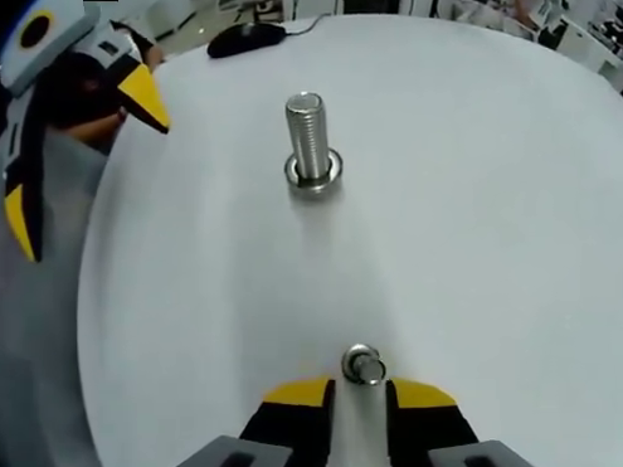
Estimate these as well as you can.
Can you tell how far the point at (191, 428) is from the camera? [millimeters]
roughly 116 millimeters
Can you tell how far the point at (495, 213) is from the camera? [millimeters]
roughly 153 millimeters
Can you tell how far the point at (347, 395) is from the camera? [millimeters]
roughly 118 millimeters
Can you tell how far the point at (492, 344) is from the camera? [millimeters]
roughly 117 millimeters
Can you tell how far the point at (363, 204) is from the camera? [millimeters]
roughly 166 millimeters
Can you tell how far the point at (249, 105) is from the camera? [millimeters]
roughly 232 millimeters
